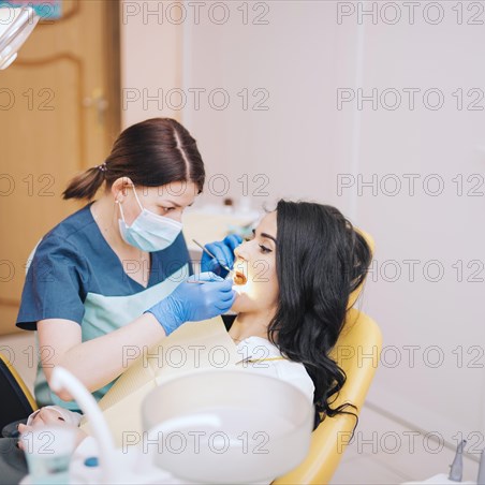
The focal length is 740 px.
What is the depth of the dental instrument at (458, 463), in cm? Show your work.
Edge pixels: (462, 439), (457, 482)
True size ≈ 7.6 cm
Apparent size = √((462 - 457)² + (482 - 439)²) = 43 px
Depth = focal length · true size / apparent size = 740 · 7.6 / 43 = 130.8 cm
